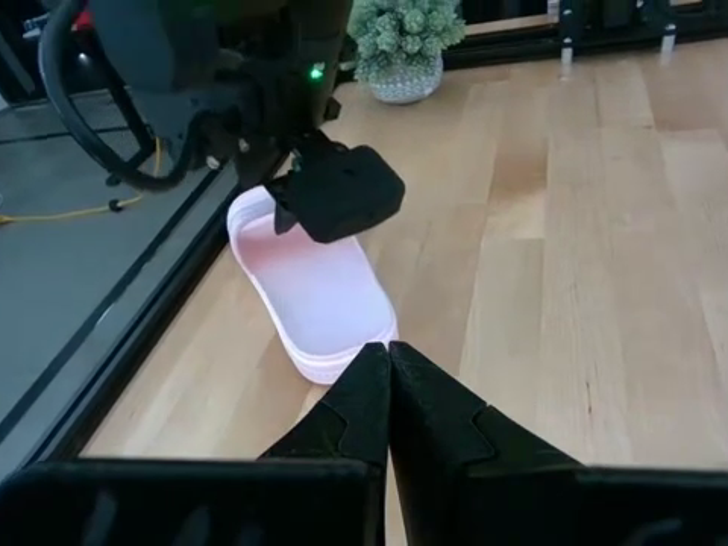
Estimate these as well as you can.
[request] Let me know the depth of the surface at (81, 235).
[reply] 2.43 m
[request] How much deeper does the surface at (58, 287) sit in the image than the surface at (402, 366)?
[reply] 2.04 m
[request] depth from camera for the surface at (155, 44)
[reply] 0.20 m
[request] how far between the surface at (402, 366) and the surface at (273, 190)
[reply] 0.23 m
